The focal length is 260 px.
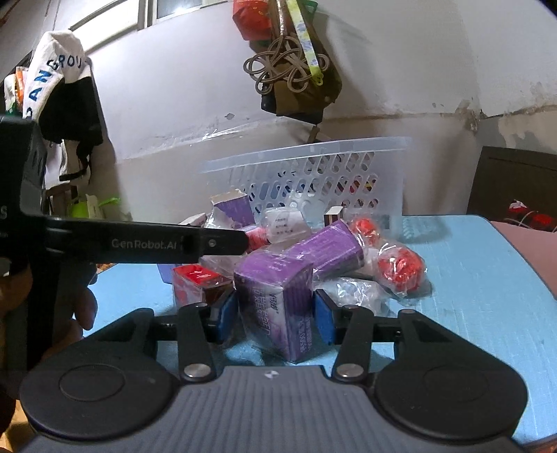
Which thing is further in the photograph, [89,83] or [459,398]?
[89,83]

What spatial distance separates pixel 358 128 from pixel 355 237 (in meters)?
0.935

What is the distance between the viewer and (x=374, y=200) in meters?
0.269

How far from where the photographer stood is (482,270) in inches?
7.62

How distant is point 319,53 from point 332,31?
37.8 centimetres

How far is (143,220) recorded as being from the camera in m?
1.168

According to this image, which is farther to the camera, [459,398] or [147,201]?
[147,201]

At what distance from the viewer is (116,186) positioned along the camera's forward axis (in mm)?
1123

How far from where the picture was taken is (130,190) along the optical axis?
1.125 meters

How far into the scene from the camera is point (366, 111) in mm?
949

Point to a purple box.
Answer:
(274,300)

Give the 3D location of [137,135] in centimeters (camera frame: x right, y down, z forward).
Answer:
(-65.2, -46.1, 104.4)

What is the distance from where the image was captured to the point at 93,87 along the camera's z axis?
0.943m

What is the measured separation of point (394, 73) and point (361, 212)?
0.991 meters

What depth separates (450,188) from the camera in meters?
0.996

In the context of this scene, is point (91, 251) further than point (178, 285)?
No

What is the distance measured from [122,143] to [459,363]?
1.366 meters

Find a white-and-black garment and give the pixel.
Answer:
(59,91)

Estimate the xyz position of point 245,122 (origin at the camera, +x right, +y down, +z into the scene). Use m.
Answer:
(-0.123, -0.456, 1.007)
